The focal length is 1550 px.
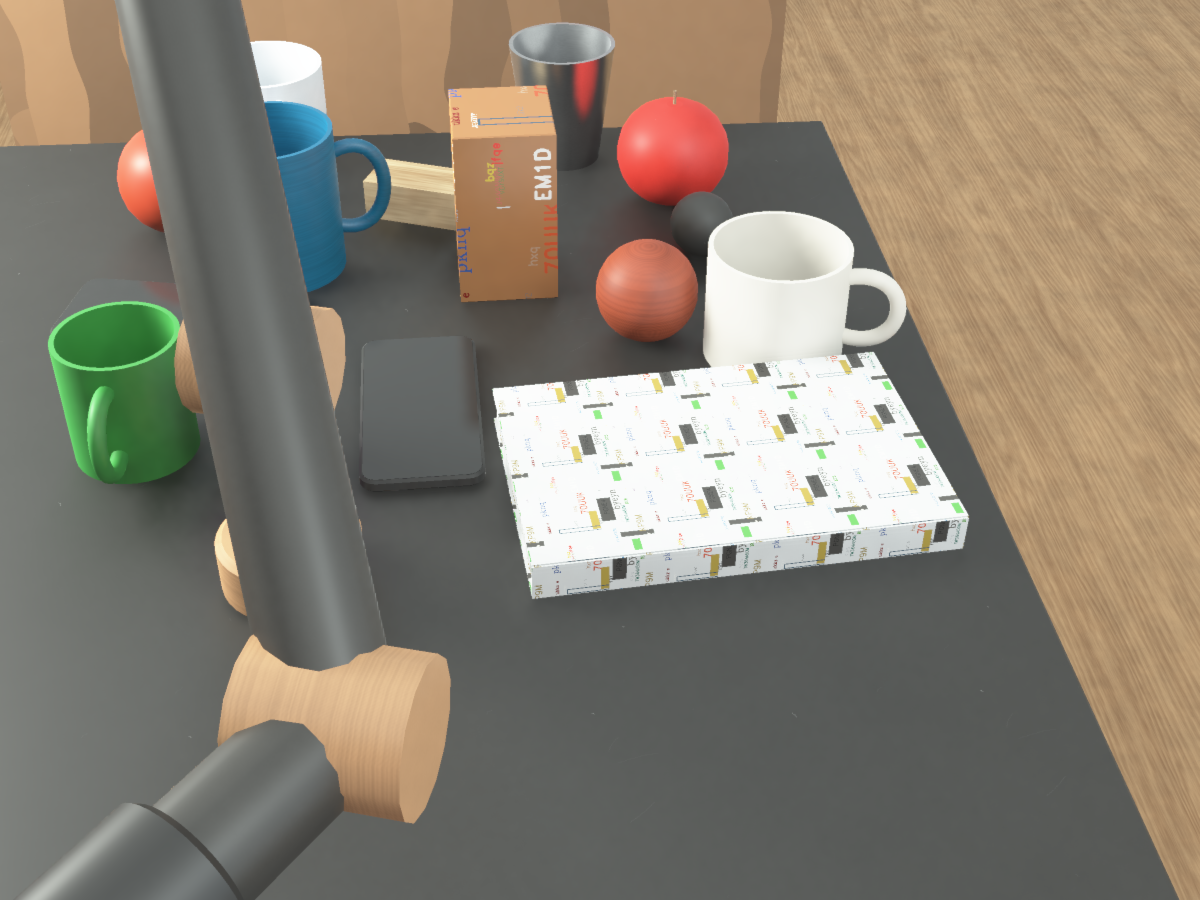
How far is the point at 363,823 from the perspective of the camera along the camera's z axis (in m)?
0.704

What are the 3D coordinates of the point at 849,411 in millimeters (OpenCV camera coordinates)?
(149, -23, 923)

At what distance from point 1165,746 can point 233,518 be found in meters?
1.273

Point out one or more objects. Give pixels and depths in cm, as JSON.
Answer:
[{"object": "book", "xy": [718, 474], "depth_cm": 87.4}, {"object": "cup", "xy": [568, 83], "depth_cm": 116.5}]

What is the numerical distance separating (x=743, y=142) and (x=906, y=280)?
1080 millimetres

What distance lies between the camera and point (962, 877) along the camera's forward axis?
0.682 m

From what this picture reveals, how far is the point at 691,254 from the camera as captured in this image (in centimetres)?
111.6

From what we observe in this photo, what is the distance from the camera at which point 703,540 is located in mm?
828

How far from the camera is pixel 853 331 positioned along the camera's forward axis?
99.2 centimetres

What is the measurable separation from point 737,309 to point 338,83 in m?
0.675

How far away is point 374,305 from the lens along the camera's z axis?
1.058 m

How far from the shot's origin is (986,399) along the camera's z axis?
2.046 metres

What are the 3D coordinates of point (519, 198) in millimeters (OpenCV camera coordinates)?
(-53, -165, 1018)

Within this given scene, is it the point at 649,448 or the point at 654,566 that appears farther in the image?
the point at 649,448

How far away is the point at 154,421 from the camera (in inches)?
34.75

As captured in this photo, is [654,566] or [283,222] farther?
[654,566]

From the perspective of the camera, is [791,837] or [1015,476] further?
[1015,476]

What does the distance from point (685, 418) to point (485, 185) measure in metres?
0.219
